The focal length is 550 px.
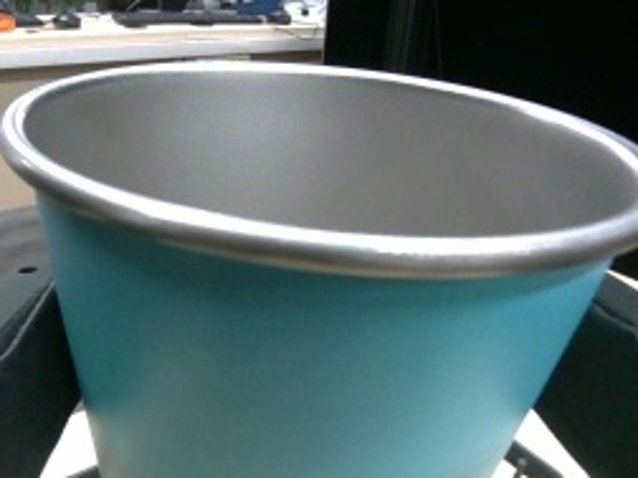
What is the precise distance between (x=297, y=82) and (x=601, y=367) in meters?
0.081

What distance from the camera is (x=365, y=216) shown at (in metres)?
0.129

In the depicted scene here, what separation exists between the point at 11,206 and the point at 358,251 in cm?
149.7

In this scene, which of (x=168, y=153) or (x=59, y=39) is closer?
(x=168, y=153)

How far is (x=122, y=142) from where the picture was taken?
0.314 ft

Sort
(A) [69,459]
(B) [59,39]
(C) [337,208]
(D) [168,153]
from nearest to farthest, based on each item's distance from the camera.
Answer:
(D) [168,153], (C) [337,208], (A) [69,459], (B) [59,39]

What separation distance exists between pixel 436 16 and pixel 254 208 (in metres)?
1.359

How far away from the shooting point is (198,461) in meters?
0.061

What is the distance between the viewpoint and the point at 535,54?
118.7cm

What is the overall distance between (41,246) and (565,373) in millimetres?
2011

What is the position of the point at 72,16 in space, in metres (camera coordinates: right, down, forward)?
(-0.670, -0.607, 1.422)

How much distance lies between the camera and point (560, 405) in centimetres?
9.0

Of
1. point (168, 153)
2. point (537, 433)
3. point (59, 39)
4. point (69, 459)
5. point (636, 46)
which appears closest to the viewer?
point (168, 153)

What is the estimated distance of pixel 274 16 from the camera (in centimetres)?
173.5

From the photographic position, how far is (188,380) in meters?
0.055

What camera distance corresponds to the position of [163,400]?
5.8 cm

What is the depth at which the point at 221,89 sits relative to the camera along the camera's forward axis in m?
0.116

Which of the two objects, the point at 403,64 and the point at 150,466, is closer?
the point at 150,466

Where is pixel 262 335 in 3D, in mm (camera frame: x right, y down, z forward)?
(-5, 9, 50)

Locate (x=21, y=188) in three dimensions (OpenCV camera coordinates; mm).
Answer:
(-753, -129, 1312)

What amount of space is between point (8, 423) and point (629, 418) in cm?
8.2

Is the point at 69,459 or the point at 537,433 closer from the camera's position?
the point at 69,459

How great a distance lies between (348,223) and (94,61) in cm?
132.7
